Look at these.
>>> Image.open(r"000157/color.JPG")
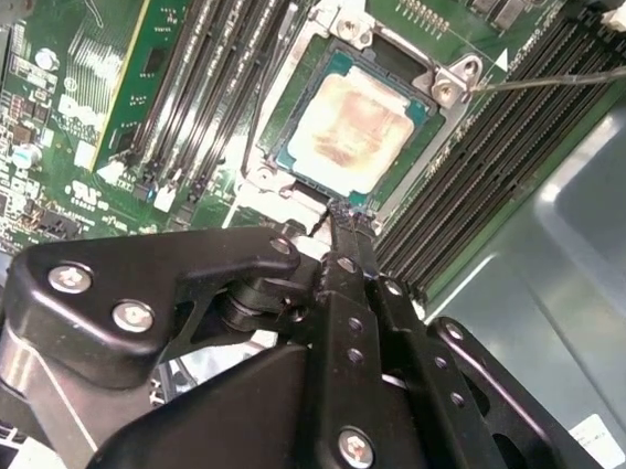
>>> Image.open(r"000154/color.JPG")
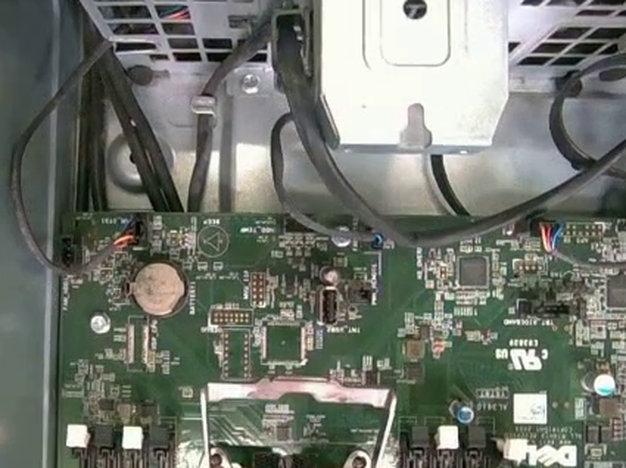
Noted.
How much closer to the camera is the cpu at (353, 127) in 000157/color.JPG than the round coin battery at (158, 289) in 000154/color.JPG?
4.4 cm

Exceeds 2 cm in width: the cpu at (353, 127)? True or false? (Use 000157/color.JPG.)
True

